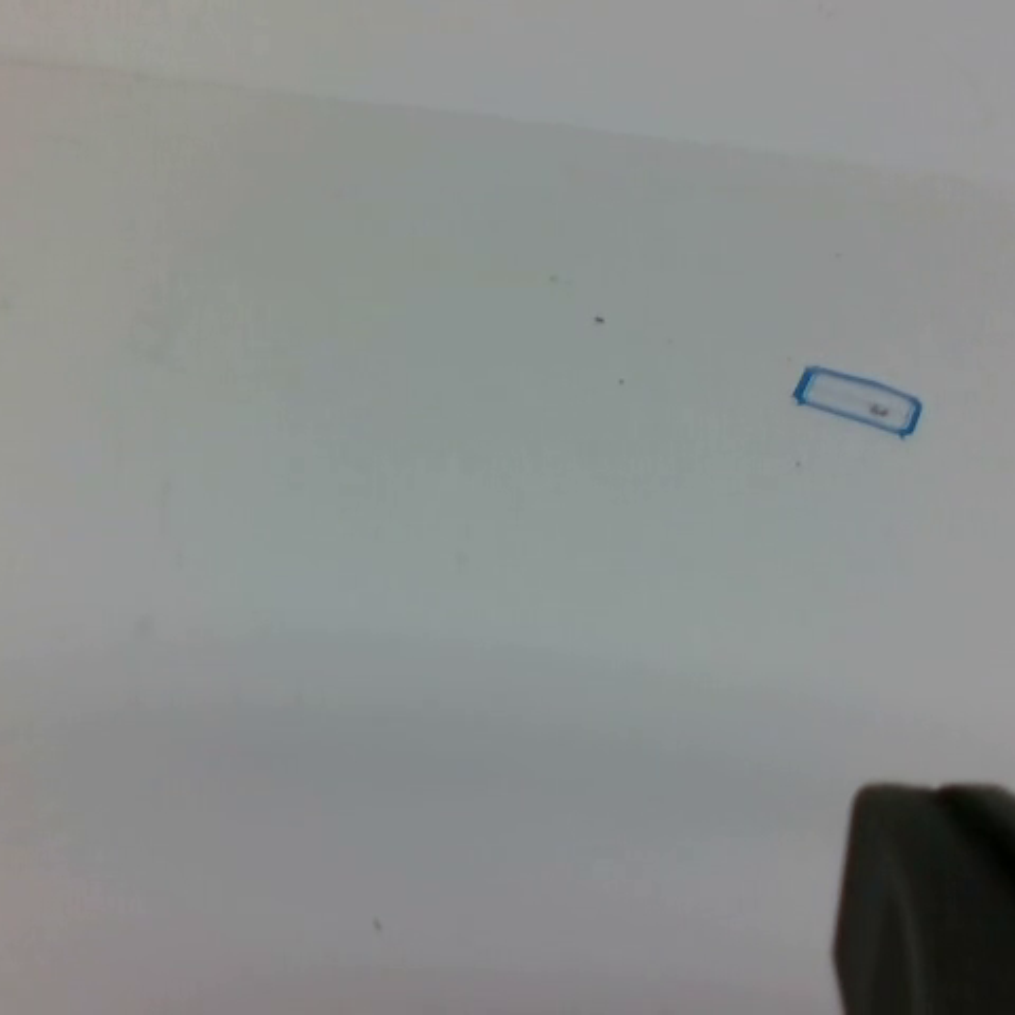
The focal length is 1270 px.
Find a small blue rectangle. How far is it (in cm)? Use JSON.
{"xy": [859, 400], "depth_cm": 41.1}
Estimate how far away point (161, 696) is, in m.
0.299
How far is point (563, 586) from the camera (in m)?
0.338
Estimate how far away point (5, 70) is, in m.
0.502
